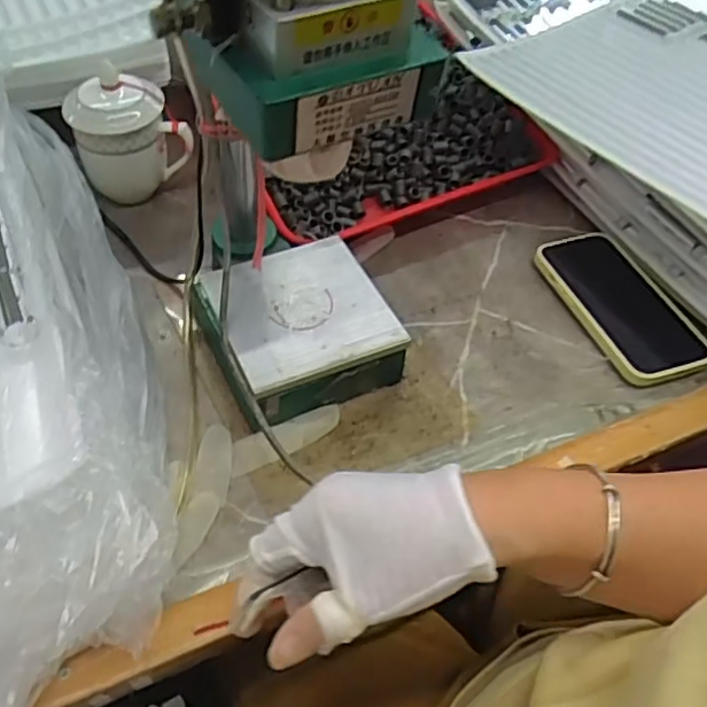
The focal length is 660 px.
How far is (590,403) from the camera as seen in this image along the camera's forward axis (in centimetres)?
52.1

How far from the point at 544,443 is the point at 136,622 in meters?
0.303

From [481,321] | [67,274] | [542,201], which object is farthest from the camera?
[542,201]

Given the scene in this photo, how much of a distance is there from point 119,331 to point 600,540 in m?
0.327

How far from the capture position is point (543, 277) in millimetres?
599

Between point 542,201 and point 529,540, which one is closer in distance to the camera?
point 529,540

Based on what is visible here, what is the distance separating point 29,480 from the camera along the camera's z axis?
0.939ft

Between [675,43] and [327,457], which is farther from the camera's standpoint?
[675,43]

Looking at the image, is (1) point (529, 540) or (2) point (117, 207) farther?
(2) point (117, 207)

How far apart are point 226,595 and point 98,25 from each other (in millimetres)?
505

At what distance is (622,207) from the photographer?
614mm

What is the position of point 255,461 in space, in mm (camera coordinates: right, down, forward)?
(-70, 76, 462)

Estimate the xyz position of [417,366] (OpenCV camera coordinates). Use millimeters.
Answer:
(48, 10, 529)

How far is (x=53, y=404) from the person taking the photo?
31.6cm

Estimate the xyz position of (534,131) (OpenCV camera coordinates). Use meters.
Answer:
(0.171, -0.215, 0.659)

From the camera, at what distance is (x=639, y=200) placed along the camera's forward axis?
0.599 m

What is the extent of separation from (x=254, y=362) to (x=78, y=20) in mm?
377

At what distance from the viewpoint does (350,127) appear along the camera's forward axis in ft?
1.046

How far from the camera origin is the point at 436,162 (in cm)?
64.6

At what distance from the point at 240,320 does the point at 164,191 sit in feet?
0.735

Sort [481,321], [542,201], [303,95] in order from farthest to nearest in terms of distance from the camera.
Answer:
[542,201]
[481,321]
[303,95]

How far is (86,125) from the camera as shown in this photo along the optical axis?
0.530 meters

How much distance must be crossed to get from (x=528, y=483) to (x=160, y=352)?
1.003ft
